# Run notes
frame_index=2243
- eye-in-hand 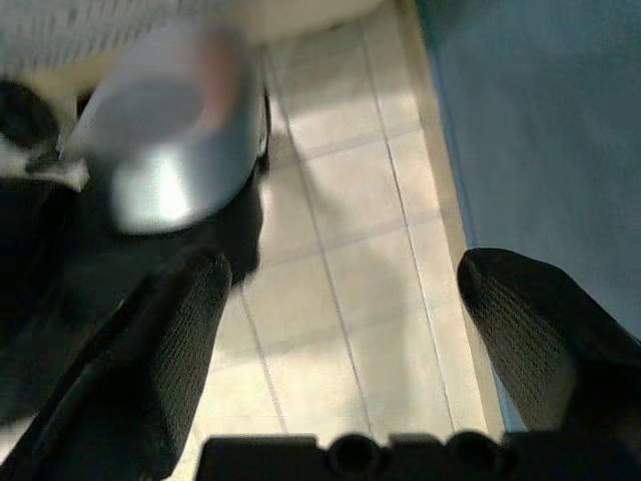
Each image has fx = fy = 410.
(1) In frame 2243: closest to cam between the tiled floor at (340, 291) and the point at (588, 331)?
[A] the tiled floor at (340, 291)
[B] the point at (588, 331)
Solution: B
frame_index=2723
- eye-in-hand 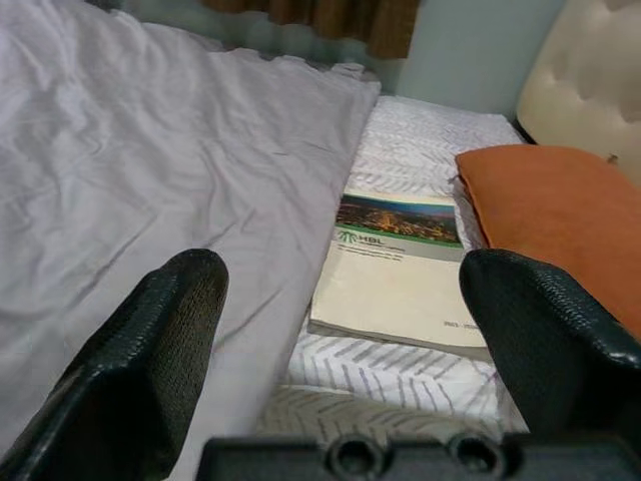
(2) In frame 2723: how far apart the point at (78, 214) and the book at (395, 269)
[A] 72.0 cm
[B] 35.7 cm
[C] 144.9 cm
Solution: B
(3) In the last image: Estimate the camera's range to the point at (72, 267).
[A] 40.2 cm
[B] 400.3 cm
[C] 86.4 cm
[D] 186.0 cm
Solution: A
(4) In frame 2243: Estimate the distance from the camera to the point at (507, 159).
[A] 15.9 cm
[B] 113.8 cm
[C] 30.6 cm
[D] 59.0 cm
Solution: D
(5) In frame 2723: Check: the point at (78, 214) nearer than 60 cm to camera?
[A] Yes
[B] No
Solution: A
